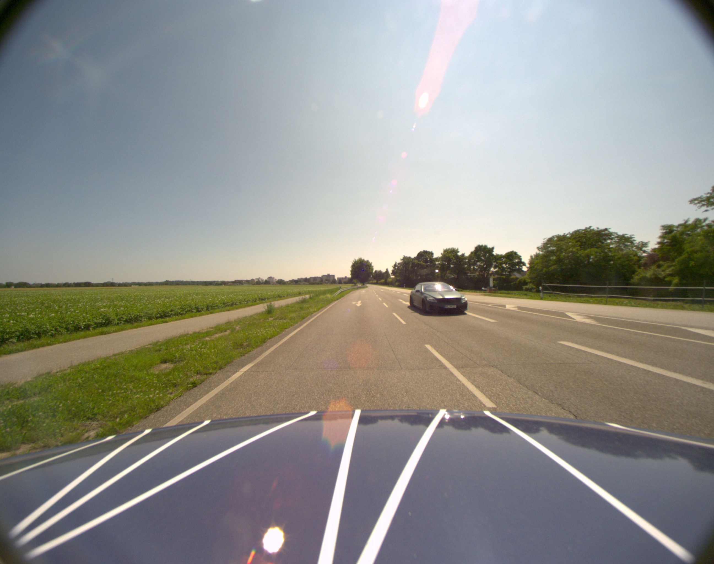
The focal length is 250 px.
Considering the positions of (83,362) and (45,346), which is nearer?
(83,362)

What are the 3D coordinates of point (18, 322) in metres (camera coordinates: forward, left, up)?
(8.94, 12.14, -1.36)

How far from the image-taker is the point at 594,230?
55130mm

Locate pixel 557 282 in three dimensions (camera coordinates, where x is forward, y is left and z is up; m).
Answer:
(61.28, -48.56, 0.54)

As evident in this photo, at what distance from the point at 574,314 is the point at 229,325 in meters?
14.4

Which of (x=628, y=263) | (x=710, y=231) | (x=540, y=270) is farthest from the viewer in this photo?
(x=540, y=270)

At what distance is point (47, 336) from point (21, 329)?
0.64 m

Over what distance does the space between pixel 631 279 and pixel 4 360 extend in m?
65.5

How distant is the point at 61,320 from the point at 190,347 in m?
7.31

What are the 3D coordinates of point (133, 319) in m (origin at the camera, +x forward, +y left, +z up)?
(11.60, 10.41, -1.59)

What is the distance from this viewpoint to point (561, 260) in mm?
55258

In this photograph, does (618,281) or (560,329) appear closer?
(560,329)

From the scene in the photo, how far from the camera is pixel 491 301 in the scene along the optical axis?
17.9 metres

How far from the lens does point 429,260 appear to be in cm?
7984

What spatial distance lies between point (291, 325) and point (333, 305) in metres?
8.31

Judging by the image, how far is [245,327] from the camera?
967 centimetres

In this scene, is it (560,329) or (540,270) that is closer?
(560,329)

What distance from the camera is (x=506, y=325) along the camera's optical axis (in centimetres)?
865

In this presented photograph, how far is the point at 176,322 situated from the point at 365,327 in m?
9.47

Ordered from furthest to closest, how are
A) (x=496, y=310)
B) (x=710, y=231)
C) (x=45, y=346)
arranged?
1. (x=710, y=231)
2. (x=496, y=310)
3. (x=45, y=346)

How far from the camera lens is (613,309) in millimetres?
13278

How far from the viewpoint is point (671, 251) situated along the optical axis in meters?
33.7

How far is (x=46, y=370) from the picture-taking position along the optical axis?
5424mm
